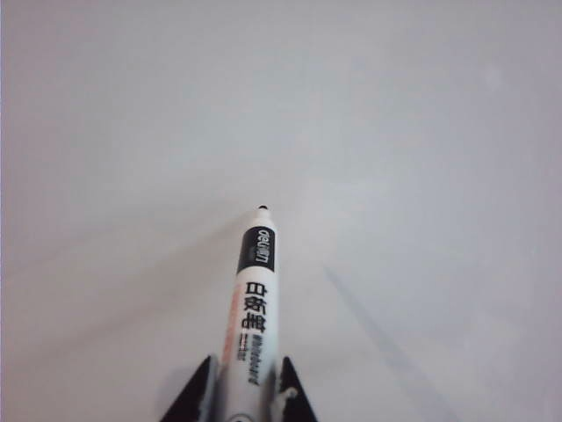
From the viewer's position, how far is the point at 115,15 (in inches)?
8.53

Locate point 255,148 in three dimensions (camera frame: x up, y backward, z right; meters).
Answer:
(0.032, -0.207, -0.016)

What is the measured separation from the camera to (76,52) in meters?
0.233

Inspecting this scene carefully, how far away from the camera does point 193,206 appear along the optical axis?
0.226 m

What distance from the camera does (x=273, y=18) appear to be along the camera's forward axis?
7.91 inches

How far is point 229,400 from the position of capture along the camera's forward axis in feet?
0.299

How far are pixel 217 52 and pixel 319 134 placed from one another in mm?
68

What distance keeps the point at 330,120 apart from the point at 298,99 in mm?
20

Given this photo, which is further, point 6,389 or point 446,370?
point 6,389

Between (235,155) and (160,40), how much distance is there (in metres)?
0.072

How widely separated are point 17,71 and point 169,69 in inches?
4.20

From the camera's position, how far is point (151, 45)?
214mm

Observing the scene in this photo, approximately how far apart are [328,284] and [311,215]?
37 millimetres

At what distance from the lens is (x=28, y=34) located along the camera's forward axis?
0.241m

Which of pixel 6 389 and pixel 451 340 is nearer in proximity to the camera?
pixel 451 340

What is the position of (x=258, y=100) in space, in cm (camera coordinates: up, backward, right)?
(5.6, -20.4, -1.4)

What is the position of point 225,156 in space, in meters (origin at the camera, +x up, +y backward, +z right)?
(0.029, -0.214, -0.033)

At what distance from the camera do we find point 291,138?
7.93 inches

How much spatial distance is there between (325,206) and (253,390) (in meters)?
0.120

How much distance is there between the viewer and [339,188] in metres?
0.199
